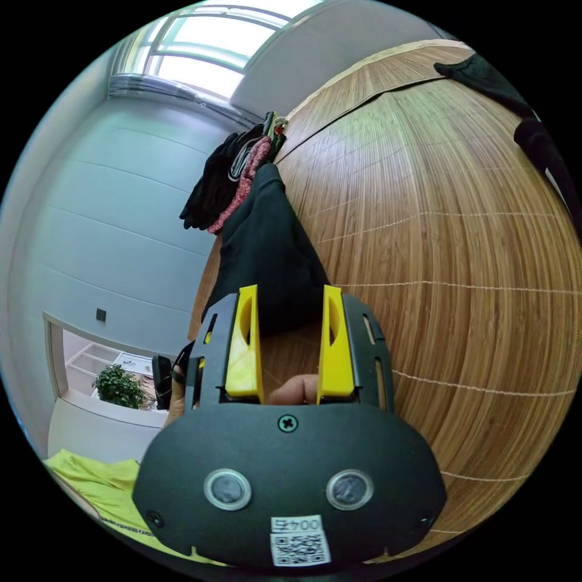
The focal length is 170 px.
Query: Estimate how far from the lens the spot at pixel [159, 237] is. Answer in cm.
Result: about 112.1 centimeters
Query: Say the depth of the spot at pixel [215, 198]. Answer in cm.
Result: about 55.0 centimeters
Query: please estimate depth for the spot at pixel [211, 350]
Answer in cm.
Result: about 7.3 centimeters
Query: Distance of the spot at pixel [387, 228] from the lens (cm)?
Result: about 13.6 centimeters
